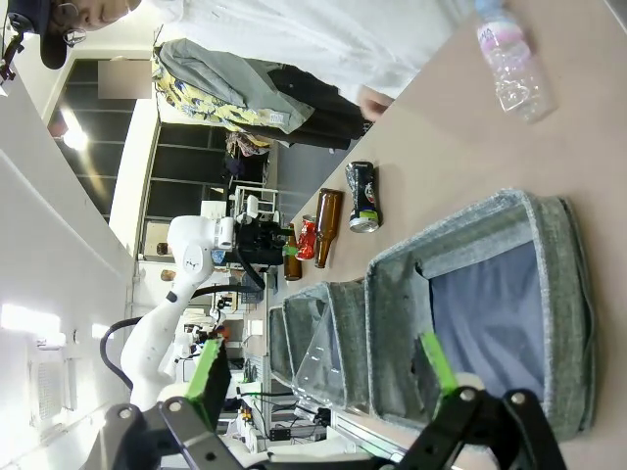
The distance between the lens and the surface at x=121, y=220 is 485.2 cm.
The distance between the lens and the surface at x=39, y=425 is 192.0 cm.
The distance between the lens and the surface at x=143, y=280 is 515.2 cm.
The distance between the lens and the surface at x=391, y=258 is 45.9 cm.
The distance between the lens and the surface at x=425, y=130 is 50.4 cm.
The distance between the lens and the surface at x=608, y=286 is 22.3 cm.
